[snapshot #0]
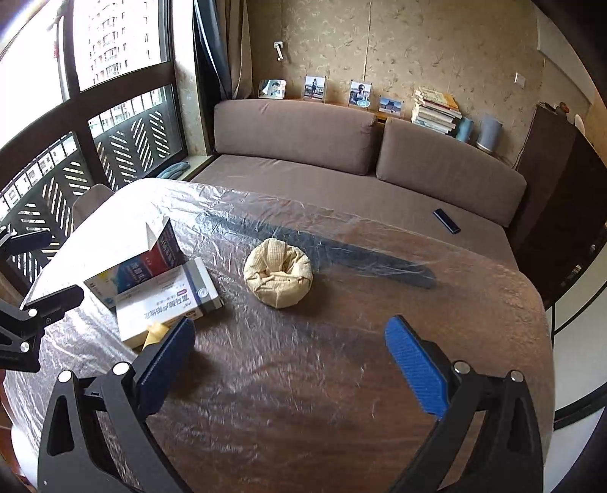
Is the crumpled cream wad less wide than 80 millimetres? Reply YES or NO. YES
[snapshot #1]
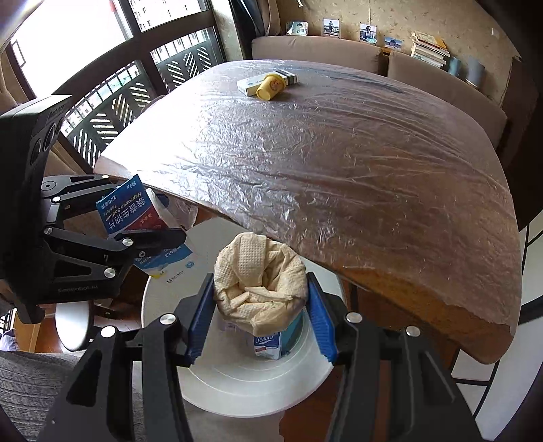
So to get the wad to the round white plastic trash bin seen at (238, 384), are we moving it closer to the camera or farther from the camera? farther
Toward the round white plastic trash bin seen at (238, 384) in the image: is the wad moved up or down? down
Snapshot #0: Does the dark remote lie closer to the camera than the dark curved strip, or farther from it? farther
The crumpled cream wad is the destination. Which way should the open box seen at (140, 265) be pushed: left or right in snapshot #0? right
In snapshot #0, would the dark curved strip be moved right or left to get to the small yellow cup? left
